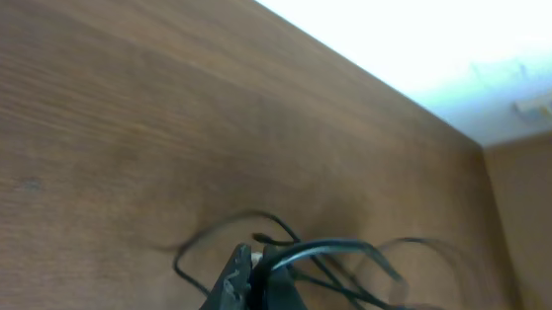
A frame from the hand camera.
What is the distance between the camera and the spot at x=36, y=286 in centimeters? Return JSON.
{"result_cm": 21}
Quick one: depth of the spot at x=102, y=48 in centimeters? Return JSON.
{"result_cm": 28}
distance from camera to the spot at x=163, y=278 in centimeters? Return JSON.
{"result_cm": 26}
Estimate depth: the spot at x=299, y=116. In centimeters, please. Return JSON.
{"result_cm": 44}
